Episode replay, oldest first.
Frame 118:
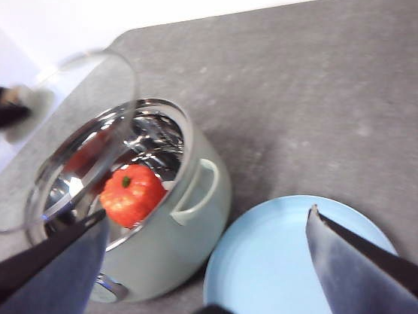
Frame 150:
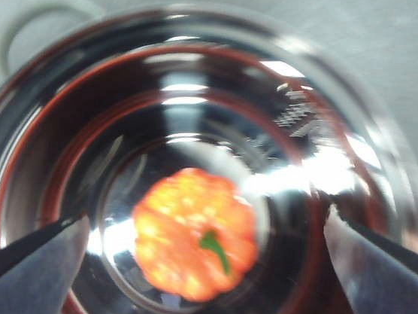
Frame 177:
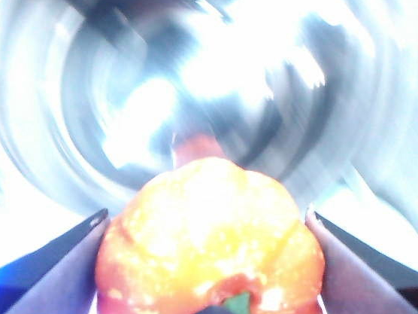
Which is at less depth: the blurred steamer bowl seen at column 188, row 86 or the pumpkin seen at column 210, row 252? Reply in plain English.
Looking at the blurred steamer bowl seen at column 188, row 86 and the pumpkin seen at column 210, row 252, the camera sits closer to the pumpkin.
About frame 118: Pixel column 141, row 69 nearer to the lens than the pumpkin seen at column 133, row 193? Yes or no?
no
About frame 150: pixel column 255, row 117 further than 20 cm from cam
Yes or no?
yes
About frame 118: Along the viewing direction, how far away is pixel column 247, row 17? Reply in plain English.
From the lens, pixel column 247, row 17 is about 77.7 cm away.
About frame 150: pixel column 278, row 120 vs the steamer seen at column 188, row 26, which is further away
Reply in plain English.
Between pixel column 278, row 120 and the steamer seen at column 188, row 26, the object deeper in the scene is pixel column 278, row 120.
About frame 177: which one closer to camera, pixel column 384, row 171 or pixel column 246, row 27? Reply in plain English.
Weighing pixel column 384, row 171 against pixel column 246, row 27 for camera distance, the nearer is pixel column 246, row 27.
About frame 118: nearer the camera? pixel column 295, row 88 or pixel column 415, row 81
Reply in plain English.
Between pixel column 295, row 88 and pixel column 415, row 81, the one that comes first in depth is pixel column 415, row 81.
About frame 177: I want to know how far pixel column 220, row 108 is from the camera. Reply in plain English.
The z-distance from the camera to pixel column 220, row 108 is 30.2 cm.
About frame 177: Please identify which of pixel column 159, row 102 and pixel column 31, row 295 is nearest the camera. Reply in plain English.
Between pixel column 31, row 295 and pixel column 159, row 102, the nearer to the camera turns out to be pixel column 31, row 295.
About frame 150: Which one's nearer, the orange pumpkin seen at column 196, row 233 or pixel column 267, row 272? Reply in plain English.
Depth-wise, of the orange pumpkin seen at column 196, row 233 and pixel column 267, row 272, the nearer is the orange pumpkin seen at column 196, row 233.
